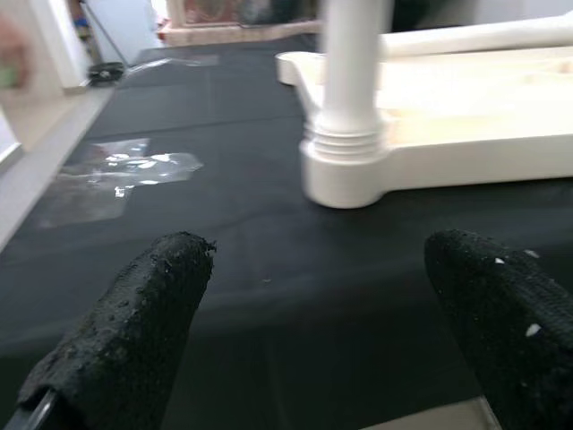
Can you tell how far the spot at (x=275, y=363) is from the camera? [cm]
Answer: Looks like 19.4 centimeters.
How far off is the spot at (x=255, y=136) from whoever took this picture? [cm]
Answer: Somewhere near 36.9 centimeters.
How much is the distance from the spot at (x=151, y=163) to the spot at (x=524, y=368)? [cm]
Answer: roughly 31.9 centimeters
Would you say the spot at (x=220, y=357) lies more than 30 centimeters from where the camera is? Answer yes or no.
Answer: no
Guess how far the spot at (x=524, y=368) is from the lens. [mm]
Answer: It's 62 millimeters away.
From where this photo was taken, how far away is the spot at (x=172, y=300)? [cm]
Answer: It's about 7.4 centimeters away.
